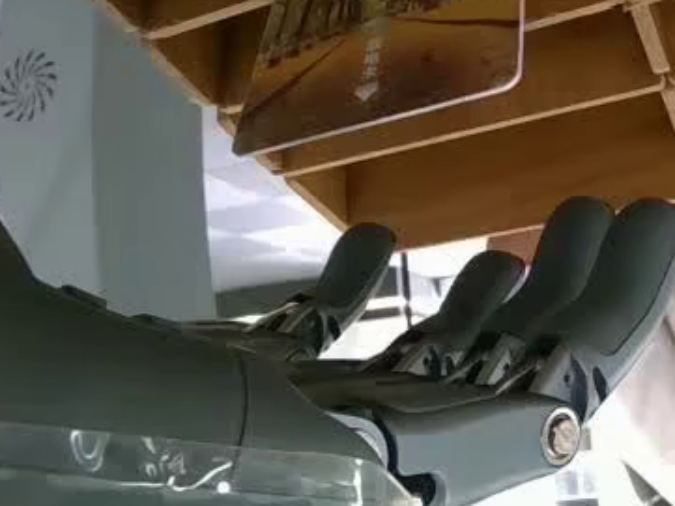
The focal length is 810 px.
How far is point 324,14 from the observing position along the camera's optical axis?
152mm

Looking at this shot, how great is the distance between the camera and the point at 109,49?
2.870 feet

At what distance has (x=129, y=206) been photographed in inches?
35.45

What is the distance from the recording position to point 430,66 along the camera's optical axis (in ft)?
0.426

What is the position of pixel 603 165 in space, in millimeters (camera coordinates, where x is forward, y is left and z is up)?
(195, -67, 22)

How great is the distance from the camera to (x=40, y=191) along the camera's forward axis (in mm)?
881

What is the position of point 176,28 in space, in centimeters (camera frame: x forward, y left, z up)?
(17.2, 3.2, 4.6)

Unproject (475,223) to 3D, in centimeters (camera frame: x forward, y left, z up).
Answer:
(20.9, -3.7, 0.8)

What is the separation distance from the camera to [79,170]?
2.842 feet

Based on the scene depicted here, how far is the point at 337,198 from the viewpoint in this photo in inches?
8.83

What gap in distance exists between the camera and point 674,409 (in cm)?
57.8

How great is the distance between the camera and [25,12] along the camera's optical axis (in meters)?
0.881
